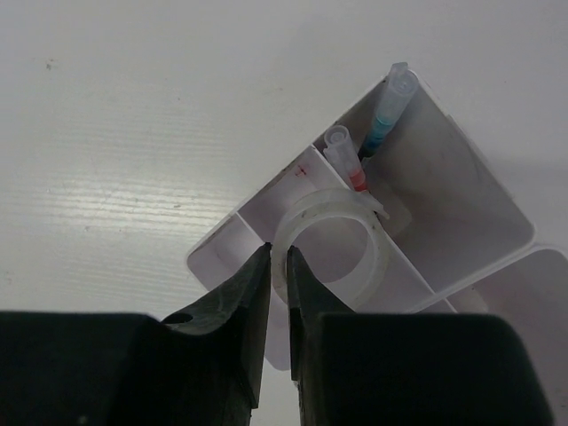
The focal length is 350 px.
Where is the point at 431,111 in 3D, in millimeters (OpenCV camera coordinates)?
(59, -42, 147)

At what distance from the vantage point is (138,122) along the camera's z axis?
27.2cm

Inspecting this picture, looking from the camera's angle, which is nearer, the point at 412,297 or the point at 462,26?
the point at 412,297

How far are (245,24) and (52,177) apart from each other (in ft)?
0.637

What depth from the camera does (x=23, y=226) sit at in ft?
0.895

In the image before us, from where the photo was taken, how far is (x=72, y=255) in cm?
27.4

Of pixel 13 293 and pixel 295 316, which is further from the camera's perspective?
pixel 13 293

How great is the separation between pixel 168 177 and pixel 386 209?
174 millimetres

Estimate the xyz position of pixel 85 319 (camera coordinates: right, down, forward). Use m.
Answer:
(-0.020, 0.011, 0.034)

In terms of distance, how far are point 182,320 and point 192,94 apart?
0.777 feet

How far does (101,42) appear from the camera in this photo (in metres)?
0.270

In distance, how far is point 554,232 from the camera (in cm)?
28.3

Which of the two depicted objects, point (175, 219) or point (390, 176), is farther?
point (175, 219)

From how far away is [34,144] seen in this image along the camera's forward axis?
0.271 m

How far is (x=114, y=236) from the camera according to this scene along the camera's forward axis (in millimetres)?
275

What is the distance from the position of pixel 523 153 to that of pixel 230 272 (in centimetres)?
25.4

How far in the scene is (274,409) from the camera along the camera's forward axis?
28.1 cm

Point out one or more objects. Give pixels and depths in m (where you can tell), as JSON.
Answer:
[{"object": "translucent tape ring", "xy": [330, 202]}, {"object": "white four-compartment box", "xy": [461, 204], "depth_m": 0.184}, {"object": "red pen", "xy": [349, 165], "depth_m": 0.168}, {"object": "blue pen", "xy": [386, 120], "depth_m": 0.158}]
